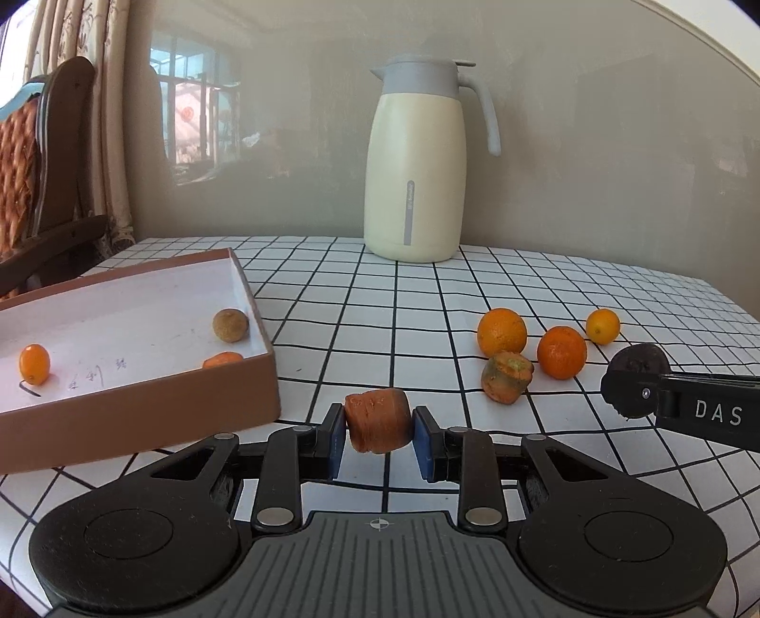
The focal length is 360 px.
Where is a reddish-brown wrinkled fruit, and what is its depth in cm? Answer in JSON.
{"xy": [378, 417], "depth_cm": 13.6}
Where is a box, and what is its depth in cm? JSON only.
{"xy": [128, 337], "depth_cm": 25.4}
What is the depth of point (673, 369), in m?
0.25
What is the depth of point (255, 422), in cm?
18.8
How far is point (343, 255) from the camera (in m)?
0.46
